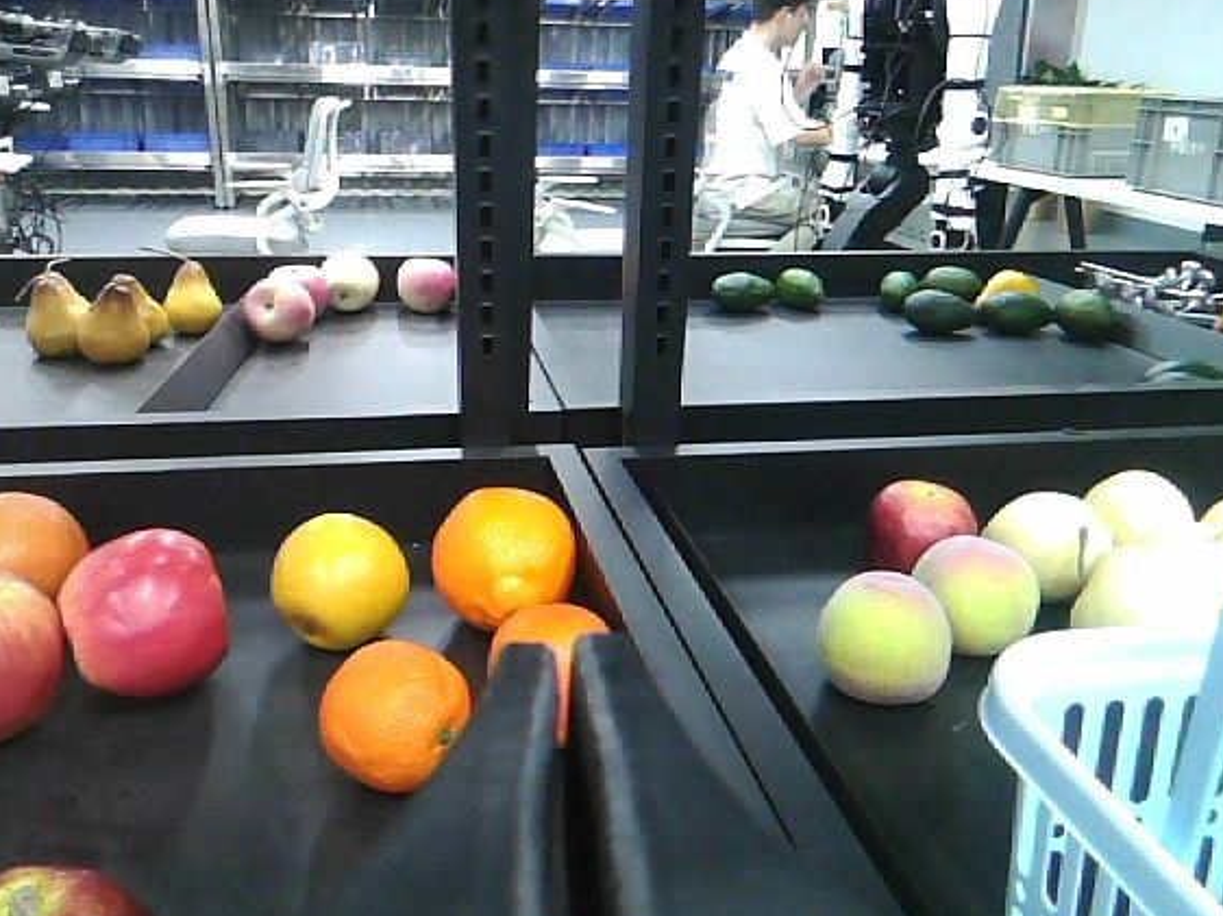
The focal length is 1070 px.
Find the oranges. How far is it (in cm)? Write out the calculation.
Position in the image: (503, 555)
Opposite edges: (435, 581), (571, 522)
Size in pixels = sqrt((571 - 435)**2 + (581 - 522)**2) = 148 px
Real size ~ 9.4 cm
Distance = focal length * real size / size in pixels = 1070 * 9.4 / 148 = 68.0 cm
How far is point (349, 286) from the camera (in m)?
1.464
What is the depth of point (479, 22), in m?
0.725
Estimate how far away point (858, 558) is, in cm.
82.2
